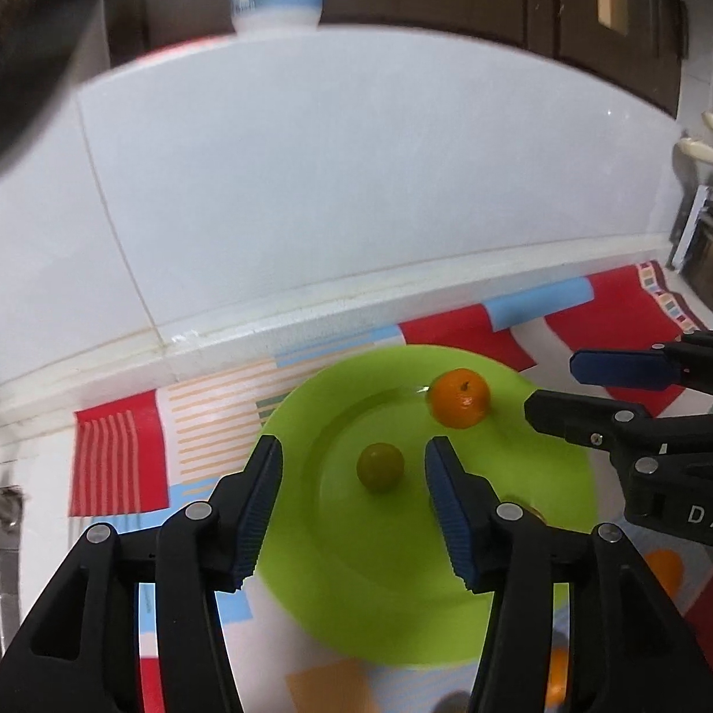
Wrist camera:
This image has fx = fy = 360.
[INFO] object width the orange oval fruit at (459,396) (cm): 4.1
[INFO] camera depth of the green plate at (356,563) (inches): 6.8
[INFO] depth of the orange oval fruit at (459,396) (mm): 217
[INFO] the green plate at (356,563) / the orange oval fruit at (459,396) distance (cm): 11.9
